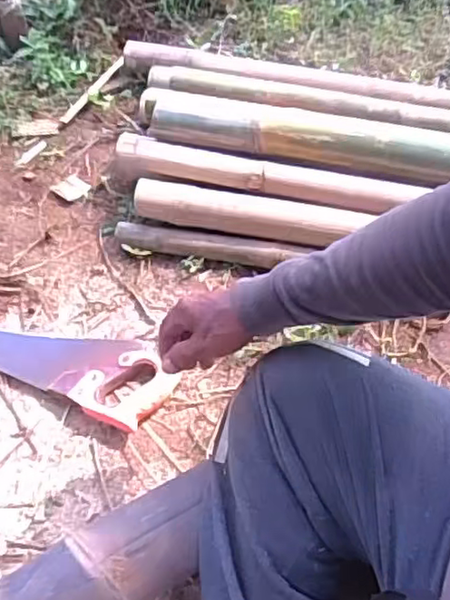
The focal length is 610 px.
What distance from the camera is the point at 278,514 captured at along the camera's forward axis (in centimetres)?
55.9

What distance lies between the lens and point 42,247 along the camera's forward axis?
1055mm

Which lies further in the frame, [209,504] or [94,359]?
[94,359]

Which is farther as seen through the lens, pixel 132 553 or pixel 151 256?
pixel 151 256

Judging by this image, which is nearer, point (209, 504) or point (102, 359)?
point (209, 504)

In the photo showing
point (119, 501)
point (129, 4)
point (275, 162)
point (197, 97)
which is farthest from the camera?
point (129, 4)

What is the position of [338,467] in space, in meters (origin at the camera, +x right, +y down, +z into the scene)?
(0.103, 0.152, 0.542)

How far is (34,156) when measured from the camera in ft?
3.949

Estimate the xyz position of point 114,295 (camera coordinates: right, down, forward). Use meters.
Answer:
(-0.173, -0.006, 0.982)

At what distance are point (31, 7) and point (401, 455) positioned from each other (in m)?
1.234

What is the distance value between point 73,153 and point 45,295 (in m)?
0.351

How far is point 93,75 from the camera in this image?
1.300m

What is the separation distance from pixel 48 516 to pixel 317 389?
42.7 cm

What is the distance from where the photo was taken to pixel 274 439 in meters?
0.558

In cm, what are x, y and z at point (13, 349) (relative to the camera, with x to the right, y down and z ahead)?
(-31.1, 7.5, 92.0)

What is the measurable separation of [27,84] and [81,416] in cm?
77.5

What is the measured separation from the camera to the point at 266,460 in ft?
1.848

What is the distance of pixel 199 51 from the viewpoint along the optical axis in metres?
1.272

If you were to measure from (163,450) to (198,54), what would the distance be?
0.818m

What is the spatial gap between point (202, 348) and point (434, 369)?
1.380 ft

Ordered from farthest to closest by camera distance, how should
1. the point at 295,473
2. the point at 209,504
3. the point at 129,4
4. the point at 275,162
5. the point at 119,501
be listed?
1. the point at 129,4
2. the point at 275,162
3. the point at 119,501
4. the point at 209,504
5. the point at 295,473

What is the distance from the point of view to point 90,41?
1.351 meters

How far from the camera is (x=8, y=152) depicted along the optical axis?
121.1 cm
